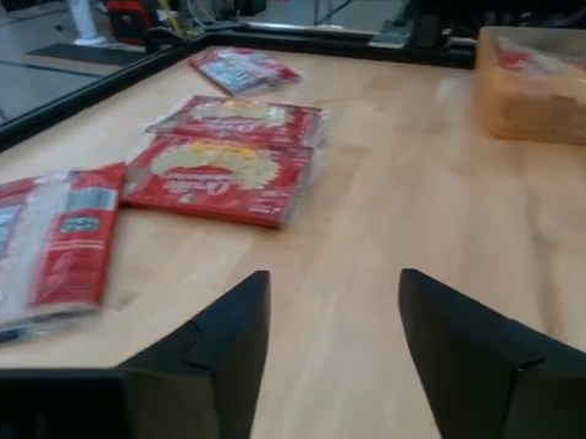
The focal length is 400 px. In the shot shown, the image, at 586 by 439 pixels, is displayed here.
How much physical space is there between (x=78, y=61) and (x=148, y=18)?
723 mm

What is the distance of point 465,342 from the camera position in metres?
0.07

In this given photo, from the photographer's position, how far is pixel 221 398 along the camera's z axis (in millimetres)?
64

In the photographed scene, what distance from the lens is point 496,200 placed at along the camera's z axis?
32.0 centimetres

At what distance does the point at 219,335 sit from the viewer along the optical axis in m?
0.07

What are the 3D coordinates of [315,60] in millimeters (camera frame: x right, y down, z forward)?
(36, -252, 627)

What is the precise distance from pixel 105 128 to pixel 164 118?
7.0 centimetres

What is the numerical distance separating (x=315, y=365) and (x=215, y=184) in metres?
0.18

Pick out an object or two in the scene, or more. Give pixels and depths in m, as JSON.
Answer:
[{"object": "bags", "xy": [219, 181], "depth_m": 0.333}]

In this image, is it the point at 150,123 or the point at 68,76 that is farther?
the point at 68,76

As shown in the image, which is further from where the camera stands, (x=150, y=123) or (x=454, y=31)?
(x=454, y=31)

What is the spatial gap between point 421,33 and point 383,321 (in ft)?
1.71

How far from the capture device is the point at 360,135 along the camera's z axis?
416 millimetres

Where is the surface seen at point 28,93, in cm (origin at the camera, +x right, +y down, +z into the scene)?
(-193.3, -92.4, 290.0)

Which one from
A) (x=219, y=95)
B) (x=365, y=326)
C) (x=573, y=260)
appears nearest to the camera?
(x=365, y=326)

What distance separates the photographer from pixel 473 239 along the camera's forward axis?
0.28 meters

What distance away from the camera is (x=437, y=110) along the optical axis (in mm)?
465

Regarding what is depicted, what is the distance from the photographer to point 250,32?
71.4 centimetres
